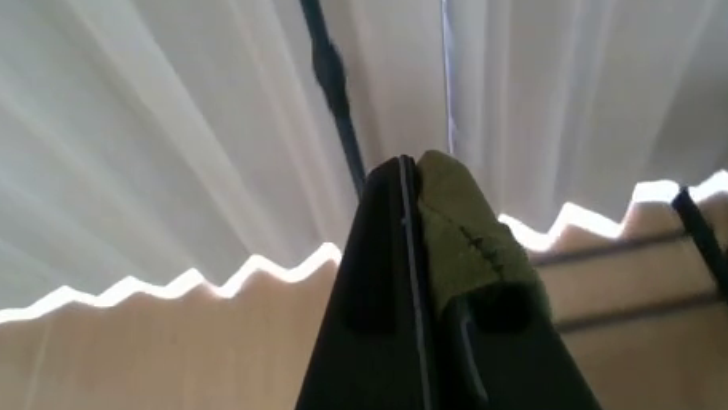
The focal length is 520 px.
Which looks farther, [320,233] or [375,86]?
[320,233]

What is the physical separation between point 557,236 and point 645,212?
22.3cm

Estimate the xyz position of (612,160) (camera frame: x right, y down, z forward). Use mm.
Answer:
(513, -93, 1067)

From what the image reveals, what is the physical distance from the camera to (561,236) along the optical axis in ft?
4.18

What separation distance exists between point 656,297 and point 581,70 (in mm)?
603

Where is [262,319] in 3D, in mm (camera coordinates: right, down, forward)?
(-251, 283, 1304)

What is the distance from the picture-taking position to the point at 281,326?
128.8 centimetres

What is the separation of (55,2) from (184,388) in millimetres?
901

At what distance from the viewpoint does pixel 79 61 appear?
0.75m

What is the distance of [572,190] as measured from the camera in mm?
1183

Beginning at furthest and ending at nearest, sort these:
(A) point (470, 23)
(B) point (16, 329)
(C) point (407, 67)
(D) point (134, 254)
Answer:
(B) point (16, 329)
(D) point (134, 254)
(C) point (407, 67)
(A) point (470, 23)

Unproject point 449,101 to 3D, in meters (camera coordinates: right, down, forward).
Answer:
(0.139, -0.170, 0.850)

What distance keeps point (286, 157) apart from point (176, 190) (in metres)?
0.23

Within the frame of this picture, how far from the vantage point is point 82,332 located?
54.20 inches

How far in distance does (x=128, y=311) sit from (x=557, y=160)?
1123 mm

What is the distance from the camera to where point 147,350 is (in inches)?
51.80

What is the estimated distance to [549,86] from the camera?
0.87 meters

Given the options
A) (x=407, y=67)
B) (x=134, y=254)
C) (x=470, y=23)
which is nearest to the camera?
(x=470, y=23)

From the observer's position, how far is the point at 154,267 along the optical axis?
1.25 m

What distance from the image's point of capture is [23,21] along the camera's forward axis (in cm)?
68.3

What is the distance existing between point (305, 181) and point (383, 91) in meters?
0.28

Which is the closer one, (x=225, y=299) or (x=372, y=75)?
(x=372, y=75)
